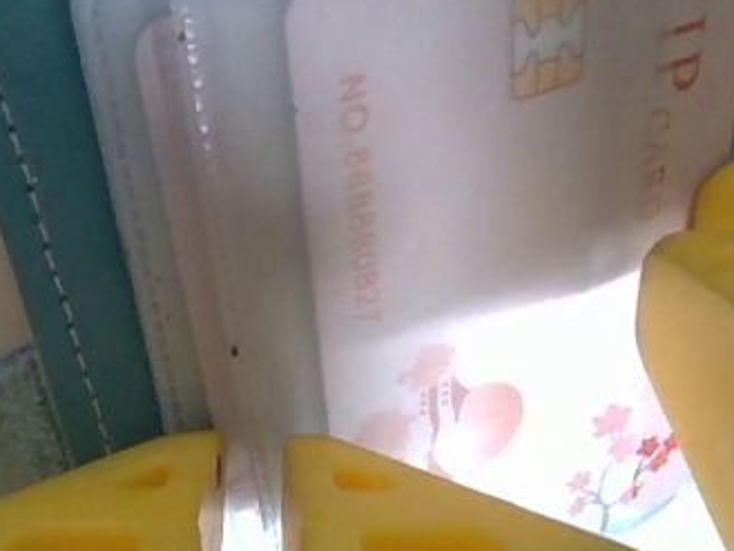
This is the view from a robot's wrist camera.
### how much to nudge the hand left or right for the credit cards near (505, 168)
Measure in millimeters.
Right by 26 millimeters.

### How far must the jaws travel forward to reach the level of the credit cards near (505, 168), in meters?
0.013 meters.

